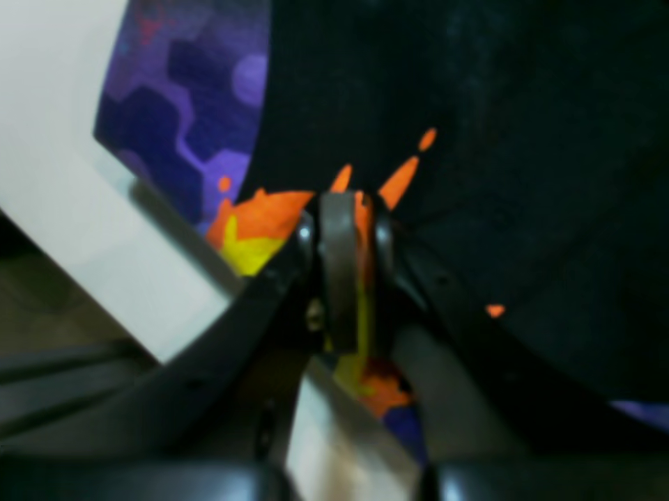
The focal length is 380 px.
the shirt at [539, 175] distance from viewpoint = 130 mm
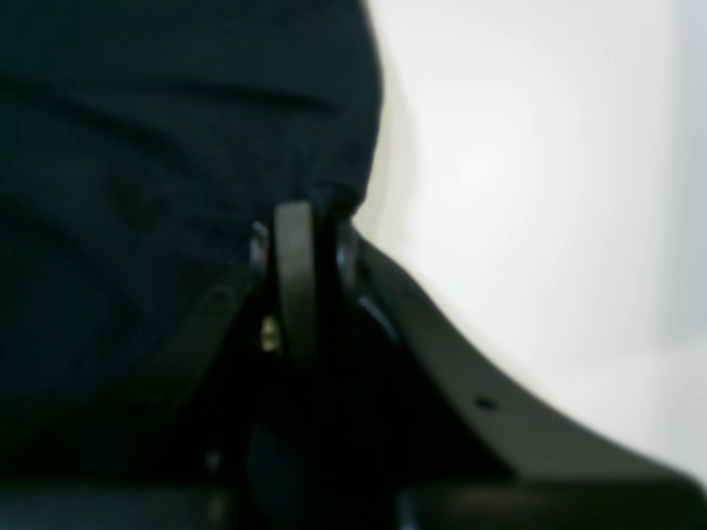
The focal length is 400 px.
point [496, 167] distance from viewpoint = 121 mm
